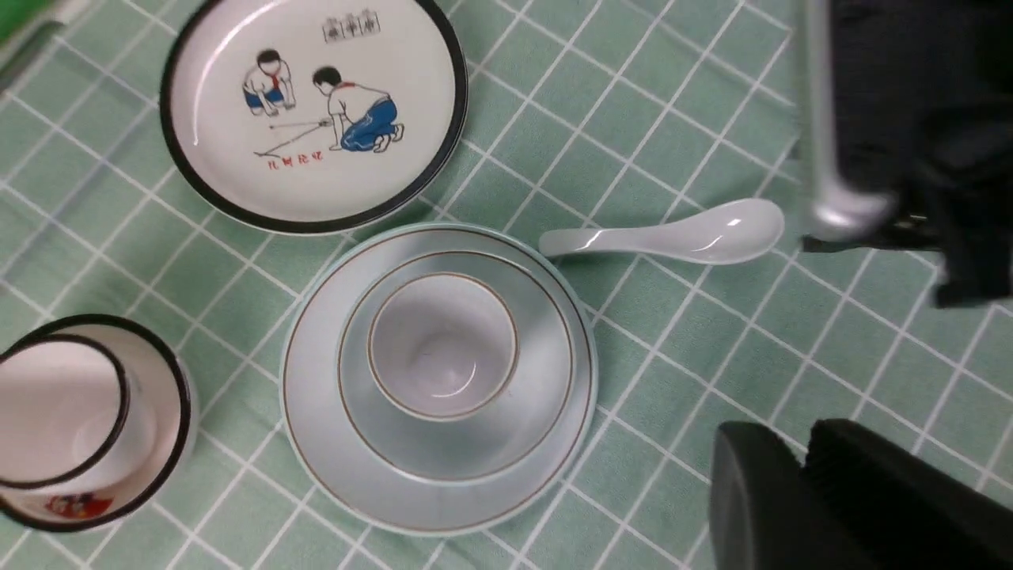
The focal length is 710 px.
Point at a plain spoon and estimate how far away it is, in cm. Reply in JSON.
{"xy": [733, 232], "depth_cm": 43.4}
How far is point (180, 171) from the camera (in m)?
0.428
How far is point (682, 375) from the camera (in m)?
0.427
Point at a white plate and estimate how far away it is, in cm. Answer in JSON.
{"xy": [314, 85], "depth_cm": 46.3}
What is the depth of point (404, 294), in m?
0.423
